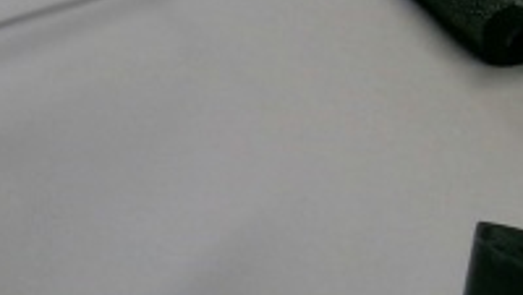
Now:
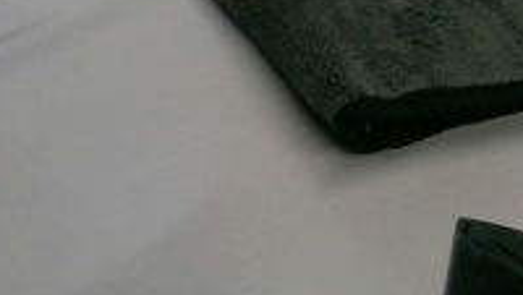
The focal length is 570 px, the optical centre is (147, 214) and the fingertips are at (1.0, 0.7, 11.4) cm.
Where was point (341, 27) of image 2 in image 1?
out of view
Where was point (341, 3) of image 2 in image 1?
out of view
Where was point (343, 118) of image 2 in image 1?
[494, 25]
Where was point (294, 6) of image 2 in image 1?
out of view
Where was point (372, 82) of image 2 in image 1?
out of view
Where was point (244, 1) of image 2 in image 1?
out of view
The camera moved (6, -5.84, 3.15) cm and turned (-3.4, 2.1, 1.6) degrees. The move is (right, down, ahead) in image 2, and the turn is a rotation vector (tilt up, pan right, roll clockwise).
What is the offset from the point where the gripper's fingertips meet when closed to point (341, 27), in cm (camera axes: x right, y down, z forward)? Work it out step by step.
Same point in image 1: out of view, so can't triangulate
Depth: about 20.7 cm
Right of the camera = (x - centre x) * depth / focal length = (341 - 147) * 20.7 / 570 = 7.0 cm
Down from the camera = (y - centre y) * depth / focal length = (27 - 214) * 20.7 / 570 = -6.8 cm
From the fingertips = (right, down, depth) - fingertips = (7.0, -6.8, 20.7) - (1.0, 0.7, 11.4) = (6.0, -7.5, 9.3) cm
Between the fingers? no
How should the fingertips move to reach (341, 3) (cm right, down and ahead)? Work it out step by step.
Same point in image 1: out of view, so can't triangulate
Depth: about 21.6 cm
Right of the camera = (x - centre x) * depth / focal length = (341 - 147) * 21.6 / 570 = 7.4 cm
Down from the camera = (y - centre y) * depth / focal length = (3 - 214) * 21.6 / 570 = -8.0 cm
From the fingertips = (right, down, depth) - fingertips = (7.4, -8.0, 21.6) - (1.0, 0.7, 11.4) = (6.4, -8.7, 10.2) cm
Between the fingers? no
